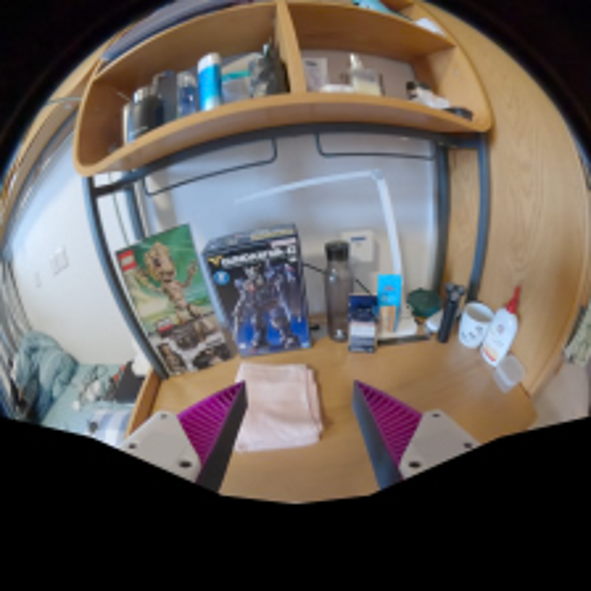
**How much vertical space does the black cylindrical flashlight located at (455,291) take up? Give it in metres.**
roughly 0.162 meters

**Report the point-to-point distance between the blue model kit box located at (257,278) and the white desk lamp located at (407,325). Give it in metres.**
roughly 0.418 meters

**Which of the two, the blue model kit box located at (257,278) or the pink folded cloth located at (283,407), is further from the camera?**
the blue model kit box

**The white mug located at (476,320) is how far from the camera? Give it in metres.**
roughly 0.440 meters

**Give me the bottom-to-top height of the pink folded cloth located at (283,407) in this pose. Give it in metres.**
roughly 0.052 meters

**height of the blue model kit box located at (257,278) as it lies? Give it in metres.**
roughly 0.311 meters

